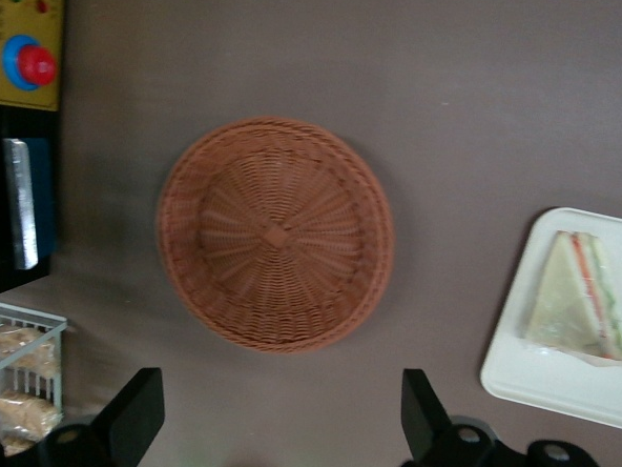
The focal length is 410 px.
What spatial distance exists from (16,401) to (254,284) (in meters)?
0.449

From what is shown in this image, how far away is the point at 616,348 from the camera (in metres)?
0.419

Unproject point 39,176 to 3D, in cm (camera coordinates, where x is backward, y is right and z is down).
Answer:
(-50.1, -33.2, -7.0)

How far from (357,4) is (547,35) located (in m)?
0.210

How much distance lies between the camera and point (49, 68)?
476 mm

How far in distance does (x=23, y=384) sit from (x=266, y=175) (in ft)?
1.783

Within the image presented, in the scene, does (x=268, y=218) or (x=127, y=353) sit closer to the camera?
(x=268, y=218)

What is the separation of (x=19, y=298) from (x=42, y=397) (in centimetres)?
16.9

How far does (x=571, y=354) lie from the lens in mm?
510

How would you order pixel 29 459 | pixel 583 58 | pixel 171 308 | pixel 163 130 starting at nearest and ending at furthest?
pixel 29 459 < pixel 583 58 < pixel 163 130 < pixel 171 308

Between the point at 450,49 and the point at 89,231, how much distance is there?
1.760ft

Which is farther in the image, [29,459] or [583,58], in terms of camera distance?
[583,58]

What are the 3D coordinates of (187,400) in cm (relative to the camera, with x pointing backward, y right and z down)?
(-63.6, -19.5, 26.3)

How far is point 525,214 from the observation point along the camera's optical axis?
48.8 centimetres

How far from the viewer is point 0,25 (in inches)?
16.98

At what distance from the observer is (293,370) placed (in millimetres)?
591

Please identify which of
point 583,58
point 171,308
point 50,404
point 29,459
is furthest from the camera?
point 50,404

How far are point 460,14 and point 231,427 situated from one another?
25.47 inches

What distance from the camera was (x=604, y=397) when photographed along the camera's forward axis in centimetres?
52.2

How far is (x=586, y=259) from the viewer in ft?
1.584

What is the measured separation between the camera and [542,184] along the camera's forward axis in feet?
1.563

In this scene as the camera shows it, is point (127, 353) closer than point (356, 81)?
No

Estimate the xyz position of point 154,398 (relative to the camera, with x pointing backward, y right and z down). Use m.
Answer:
(-0.142, -0.055, 0.058)
